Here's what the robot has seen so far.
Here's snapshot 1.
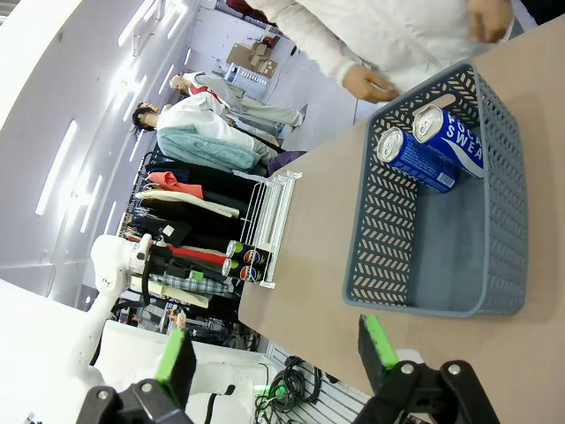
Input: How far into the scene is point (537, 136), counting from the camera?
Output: ~346 millimeters
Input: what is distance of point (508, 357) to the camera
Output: ~311 millimeters
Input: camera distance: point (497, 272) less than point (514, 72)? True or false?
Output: true
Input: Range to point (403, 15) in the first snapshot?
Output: ~486 millimeters
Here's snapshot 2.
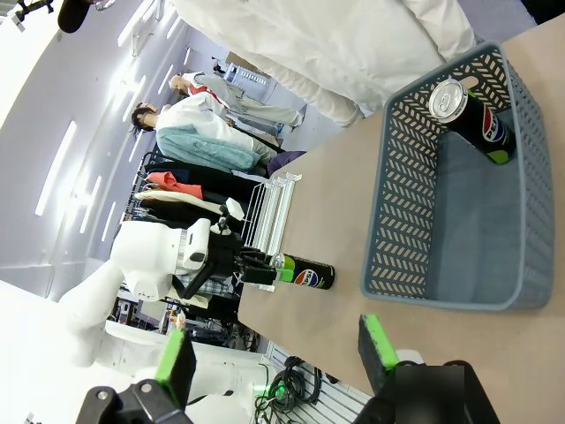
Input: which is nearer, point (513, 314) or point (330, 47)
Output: point (513, 314)
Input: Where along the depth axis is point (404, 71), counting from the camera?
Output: ~567 millimeters
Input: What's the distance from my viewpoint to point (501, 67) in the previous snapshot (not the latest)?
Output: ~429 millimeters
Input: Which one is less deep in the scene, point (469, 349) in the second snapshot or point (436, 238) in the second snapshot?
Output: point (469, 349) in the second snapshot
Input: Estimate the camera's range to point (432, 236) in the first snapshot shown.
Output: ~484 millimeters
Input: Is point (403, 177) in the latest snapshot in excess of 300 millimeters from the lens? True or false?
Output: true
